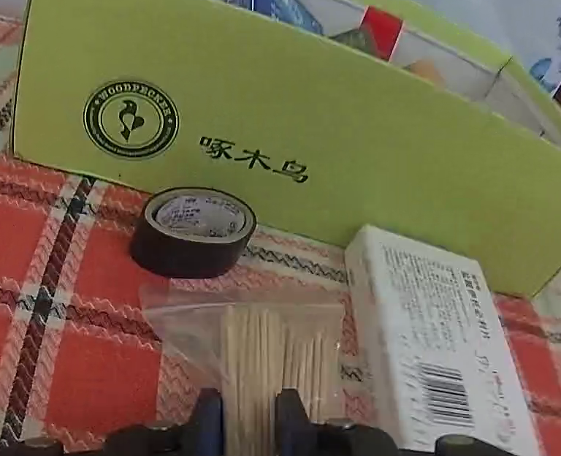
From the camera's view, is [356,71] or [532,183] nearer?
[356,71]

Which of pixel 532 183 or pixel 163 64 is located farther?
pixel 532 183

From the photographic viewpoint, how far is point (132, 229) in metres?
0.20

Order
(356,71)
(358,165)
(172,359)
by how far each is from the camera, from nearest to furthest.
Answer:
(172,359)
(356,71)
(358,165)

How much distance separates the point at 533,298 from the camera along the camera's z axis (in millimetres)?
291

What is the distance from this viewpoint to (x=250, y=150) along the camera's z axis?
20.8cm

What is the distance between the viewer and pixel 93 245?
0.19 meters

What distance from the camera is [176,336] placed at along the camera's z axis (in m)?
0.17

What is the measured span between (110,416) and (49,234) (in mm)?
73

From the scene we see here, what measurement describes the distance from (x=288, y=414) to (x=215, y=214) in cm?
10.0

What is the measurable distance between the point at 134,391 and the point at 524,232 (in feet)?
0.63

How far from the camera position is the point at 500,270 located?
263 mm

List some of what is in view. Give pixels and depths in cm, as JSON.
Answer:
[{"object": "white-and-orange carton", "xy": [438, 340], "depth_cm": 18.4}, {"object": "tape", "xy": [195, 231], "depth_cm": 19.1}]

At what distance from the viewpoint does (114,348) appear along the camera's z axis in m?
0.16

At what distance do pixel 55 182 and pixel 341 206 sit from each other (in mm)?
118

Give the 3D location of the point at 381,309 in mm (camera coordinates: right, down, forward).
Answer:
(36, 29, 189)

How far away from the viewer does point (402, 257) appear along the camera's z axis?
0.22 metres

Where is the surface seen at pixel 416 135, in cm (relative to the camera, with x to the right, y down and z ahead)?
(5.3, -3.7, 20.6)
